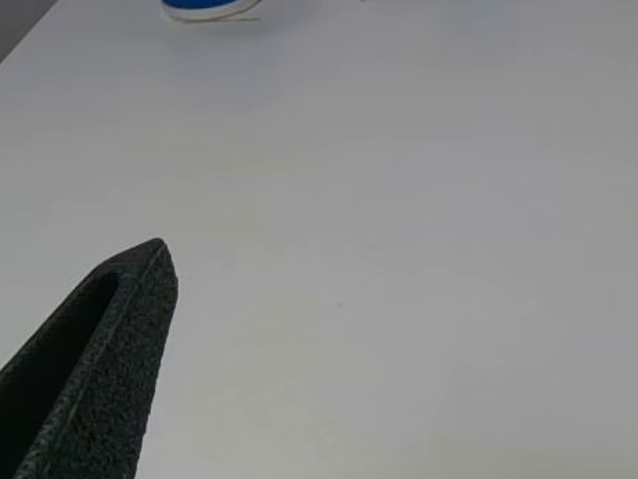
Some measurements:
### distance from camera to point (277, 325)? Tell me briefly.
About 322 mm.

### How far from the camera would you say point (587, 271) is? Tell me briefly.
314 mm or so.

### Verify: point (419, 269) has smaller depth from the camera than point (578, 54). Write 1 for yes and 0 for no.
1

